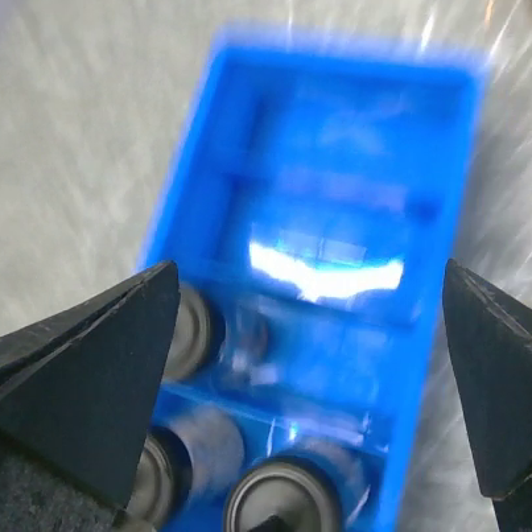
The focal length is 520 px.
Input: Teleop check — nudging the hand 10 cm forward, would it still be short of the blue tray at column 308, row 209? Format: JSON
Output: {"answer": true}
